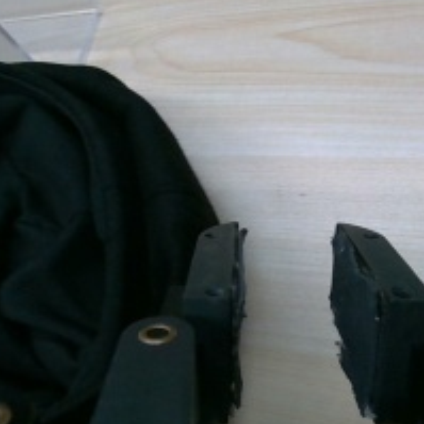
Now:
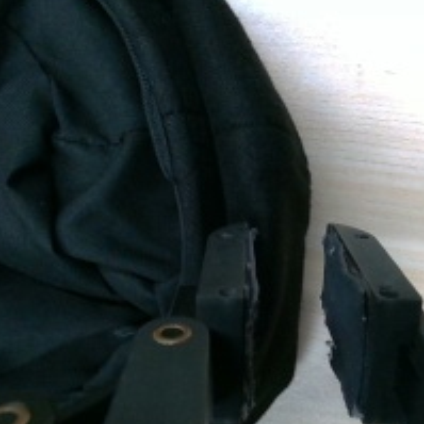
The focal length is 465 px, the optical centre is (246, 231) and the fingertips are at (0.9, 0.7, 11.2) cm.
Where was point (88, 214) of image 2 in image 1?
[29, 278]
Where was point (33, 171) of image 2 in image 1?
out of view
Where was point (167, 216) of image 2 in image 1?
[95, 290]
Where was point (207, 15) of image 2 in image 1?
[150, 127]
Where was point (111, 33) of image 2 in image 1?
[76, 139]
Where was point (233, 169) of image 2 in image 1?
[156, 226]
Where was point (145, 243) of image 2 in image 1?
[74, 311]
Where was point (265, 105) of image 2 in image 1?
[184, 180]
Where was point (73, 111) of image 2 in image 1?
[35, 203]
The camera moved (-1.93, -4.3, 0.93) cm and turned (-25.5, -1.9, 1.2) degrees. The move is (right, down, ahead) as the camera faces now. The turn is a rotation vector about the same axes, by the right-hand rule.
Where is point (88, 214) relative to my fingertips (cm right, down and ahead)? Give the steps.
In image 1: (29, 278)
Lens distortion: small
With the camera's turn undone = (29, 278) rotated by (25.5, 1.9, -1.2) degrees = (35, 70)
Disparity in y = 70 - 214 = -144 px
Pixels from centre = 70 - 231 = -161 px
Depth = (focal length × move down - pixels from centre × move ahead) / disparity = (465 × (-4.3) - (-161) × 0.93) / (-144) = (-1999.5 - (-149.73)) / (-144) = -1849.77 / (-144) = 12.8 cm
Right of the camera = (x - centre x) × depth / focal length = (88 - 246) × 12.8 / 465 = -4.3 cm
Down from the camera = (y - centre y) × depth / focal length = (214 - 231) × 12.8 / 465 = -0.5 cm
Offset = (right, down, depth) - fingertips = (-4.3, -0.5, 12.8) - (0.9, 0.7, 11.2) = (-5.2, -1.2, 1.6) cm
Would the fingertips close on that exact spot? no
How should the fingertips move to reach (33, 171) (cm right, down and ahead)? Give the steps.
In image 1: out of view, so can't triangulate
Estimated depth ≈ 13.2 cm
Right of the camera = (x - centre x) × depth / focal length = (33 - 246) × 13.2 / 465 = -6.0 cm
Down from the camera = (y - centre y) × depth / focal length = (171 - 231) × 13.2 / 465 = -1.7 cm
Offset = (right, down, depth) - fingertips = (-6.0, -1.7, 13.2) - (0.9, 0.7, 11.2) = (-6.9, -2.4, 2.0) cm
Would the fingertips close on that exact spot? no
